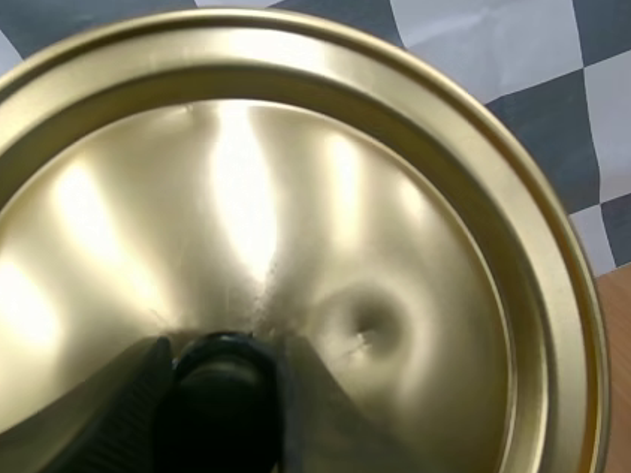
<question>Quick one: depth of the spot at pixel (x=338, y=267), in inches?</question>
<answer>5.9 inches</answer>
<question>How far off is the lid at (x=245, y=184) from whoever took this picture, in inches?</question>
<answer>5.9 inches</answer>
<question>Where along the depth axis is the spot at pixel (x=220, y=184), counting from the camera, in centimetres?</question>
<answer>14.9 centimetres</answer>
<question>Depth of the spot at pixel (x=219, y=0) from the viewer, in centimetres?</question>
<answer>47.2 centimetres</answer>
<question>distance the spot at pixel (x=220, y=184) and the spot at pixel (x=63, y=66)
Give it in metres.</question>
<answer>0.050 metres</answer>
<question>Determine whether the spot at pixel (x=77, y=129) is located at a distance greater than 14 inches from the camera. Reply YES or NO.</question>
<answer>NO</answer>
